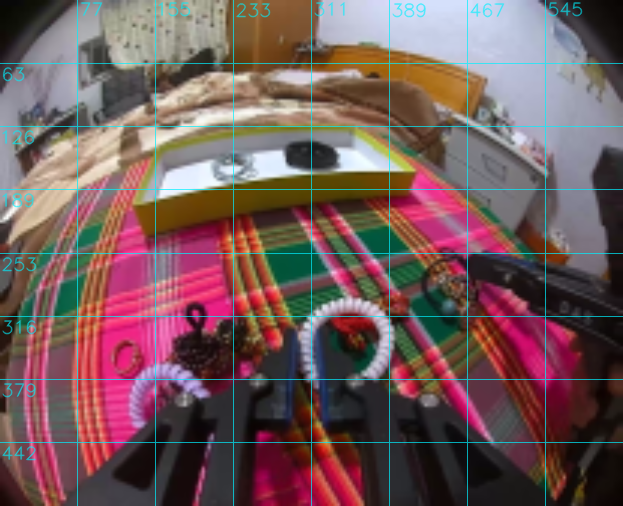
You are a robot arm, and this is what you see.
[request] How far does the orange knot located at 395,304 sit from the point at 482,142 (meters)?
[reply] 0.837 metres.
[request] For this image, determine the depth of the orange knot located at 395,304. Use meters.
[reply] 0.147 metres.
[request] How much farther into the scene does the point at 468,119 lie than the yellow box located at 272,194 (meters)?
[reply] 0.395 metres.
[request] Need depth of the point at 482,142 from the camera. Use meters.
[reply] 0.573 metres.
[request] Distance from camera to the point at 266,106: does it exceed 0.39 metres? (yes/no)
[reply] Yes.
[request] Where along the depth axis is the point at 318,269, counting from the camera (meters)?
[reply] 0.166 metres.
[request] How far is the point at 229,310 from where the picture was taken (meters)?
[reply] 0.138 metres.
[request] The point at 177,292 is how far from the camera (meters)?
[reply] 0.142 metres.
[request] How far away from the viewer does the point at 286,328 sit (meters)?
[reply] 0.117 metres.
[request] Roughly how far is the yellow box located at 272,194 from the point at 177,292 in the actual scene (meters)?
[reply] 0.109 metres.
